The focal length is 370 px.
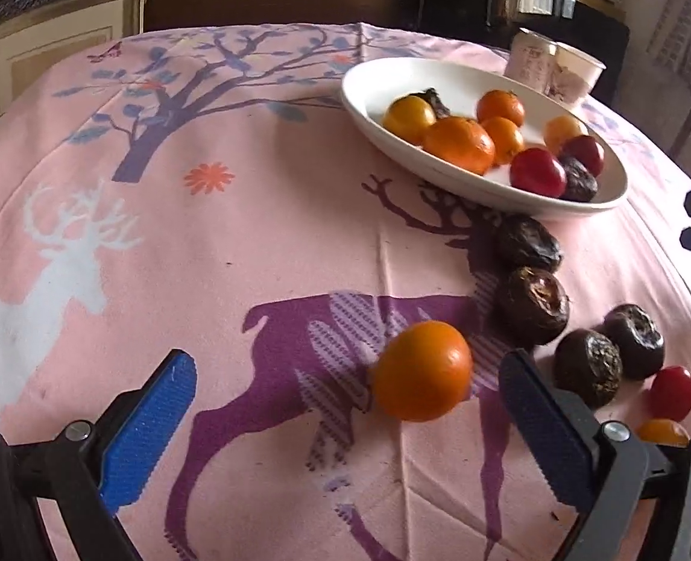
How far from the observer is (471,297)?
0.182m

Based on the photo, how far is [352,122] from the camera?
284 millimetres

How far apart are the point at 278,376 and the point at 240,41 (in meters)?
0.463

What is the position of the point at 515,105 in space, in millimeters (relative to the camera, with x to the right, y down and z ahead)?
(149, -149, 271)

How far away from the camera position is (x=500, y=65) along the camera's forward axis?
487 millimetres

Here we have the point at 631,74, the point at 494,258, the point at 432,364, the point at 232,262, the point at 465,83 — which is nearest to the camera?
the point at 432,364

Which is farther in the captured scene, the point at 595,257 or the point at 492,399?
the point at 595,257

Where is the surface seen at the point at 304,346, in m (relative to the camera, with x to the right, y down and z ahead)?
(-0.017, 0.028, 0.154)

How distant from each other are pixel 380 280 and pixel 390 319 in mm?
23

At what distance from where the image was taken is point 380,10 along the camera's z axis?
3.096 feet

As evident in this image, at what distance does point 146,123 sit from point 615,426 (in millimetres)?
339

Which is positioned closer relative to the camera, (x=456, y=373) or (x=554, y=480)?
(x=554, y=480)

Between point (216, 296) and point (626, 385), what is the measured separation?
214 millimetres

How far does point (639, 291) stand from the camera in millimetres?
199

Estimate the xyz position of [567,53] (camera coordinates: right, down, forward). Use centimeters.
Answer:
(29.2, -28.8, 35.0)

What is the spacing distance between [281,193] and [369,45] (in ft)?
1.194

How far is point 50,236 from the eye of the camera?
0.545ft

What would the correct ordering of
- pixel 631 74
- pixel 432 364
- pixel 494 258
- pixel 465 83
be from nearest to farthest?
pixel 432 364 → pixel 494 258 → pixel 465 83 → pixel 631 74

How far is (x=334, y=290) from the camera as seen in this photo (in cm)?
17.5

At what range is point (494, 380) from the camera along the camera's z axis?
15.3cm

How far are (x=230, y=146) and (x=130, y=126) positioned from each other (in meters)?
0.103

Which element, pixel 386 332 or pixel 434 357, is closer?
pixel 434 357

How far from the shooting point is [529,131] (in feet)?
1.049
